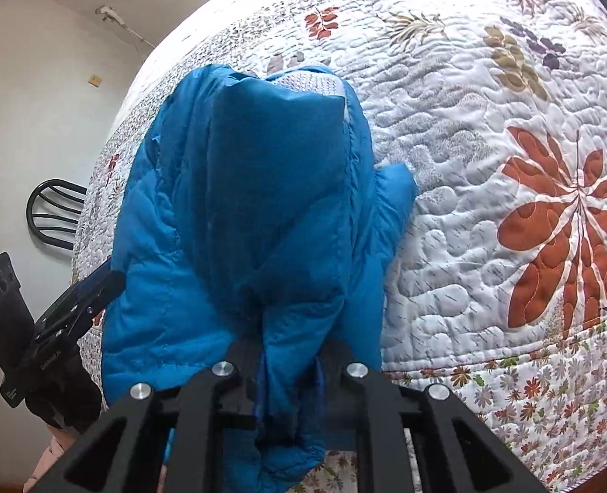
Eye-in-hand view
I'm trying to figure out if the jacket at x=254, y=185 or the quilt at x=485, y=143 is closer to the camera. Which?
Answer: Looks like the jacket.
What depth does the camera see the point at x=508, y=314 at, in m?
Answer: It's roughly 0.121 meters from the lens.
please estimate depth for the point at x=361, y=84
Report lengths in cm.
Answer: Its depth is about 21.1 centimeters.
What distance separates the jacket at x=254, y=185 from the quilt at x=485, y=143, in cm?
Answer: Estimated: 15.9 centimeters.
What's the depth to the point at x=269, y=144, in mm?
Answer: The point at x=269, y=144 sits about 83 millimeters away.
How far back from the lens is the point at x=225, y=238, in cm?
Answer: Its depth is about 10.1 centimeters.
